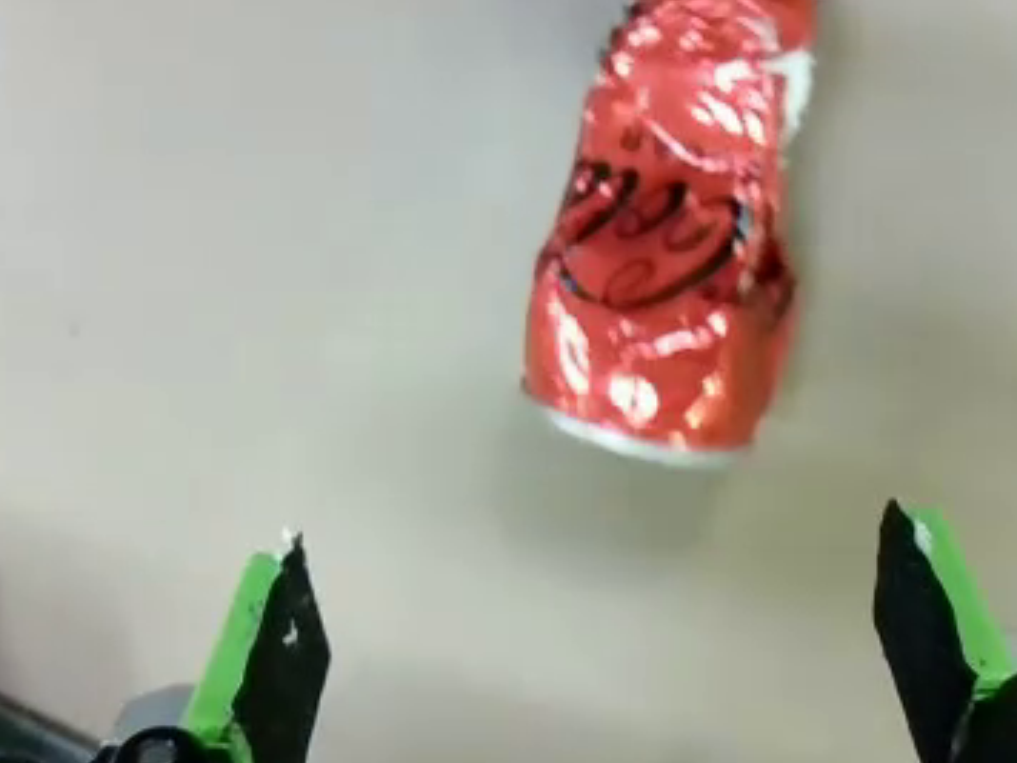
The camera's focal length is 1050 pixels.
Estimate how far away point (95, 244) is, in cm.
27.3
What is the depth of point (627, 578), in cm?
25.2
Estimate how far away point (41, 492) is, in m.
0.288
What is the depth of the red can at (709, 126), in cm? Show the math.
True size ≈ 4.0 cm
Edge pixels: (584, 109), (790, 138)
Size in the image = √((790 - 584)² + (138 - 109)²) = 208 px
Distance from the camera = focal length · true size / size in the image = 1050 · 4.0 / 208 = 20.2 cm
